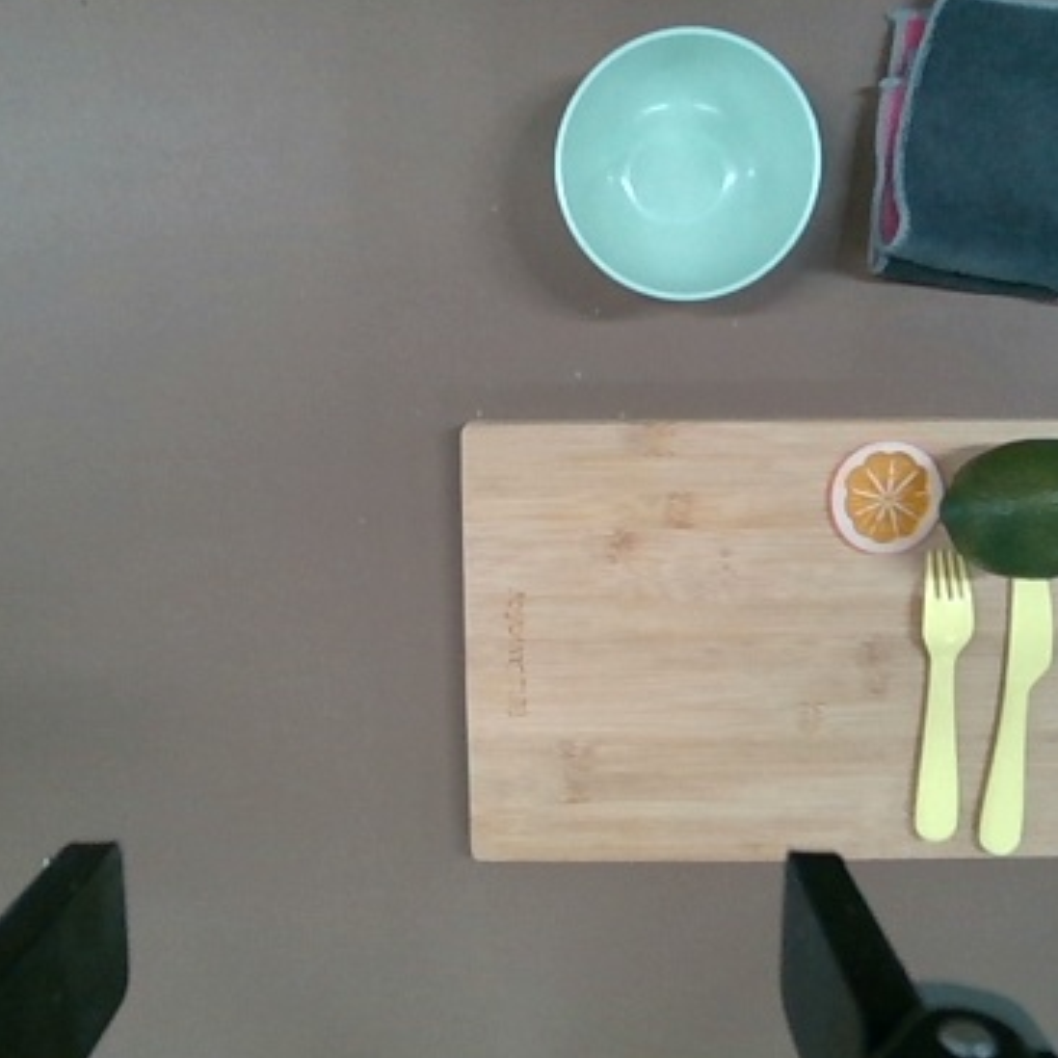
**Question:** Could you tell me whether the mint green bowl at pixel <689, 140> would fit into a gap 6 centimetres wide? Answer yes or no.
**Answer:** No.

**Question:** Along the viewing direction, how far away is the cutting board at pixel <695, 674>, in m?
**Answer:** Approx. 0.582 metres.

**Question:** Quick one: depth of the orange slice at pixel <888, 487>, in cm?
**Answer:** Approx. 56.0 centimetres.

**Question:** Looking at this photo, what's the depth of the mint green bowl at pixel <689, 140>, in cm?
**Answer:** Approx. 53.9 centimetres.

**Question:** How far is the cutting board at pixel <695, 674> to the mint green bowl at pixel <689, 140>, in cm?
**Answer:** Approx. 26.9 centimetres.

